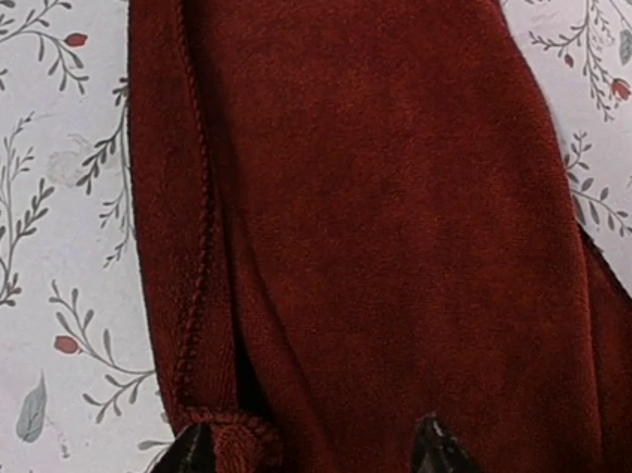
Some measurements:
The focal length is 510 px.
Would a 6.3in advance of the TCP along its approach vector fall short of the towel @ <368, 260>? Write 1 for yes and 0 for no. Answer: 0
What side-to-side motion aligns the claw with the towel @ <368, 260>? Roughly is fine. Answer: 2cm right.
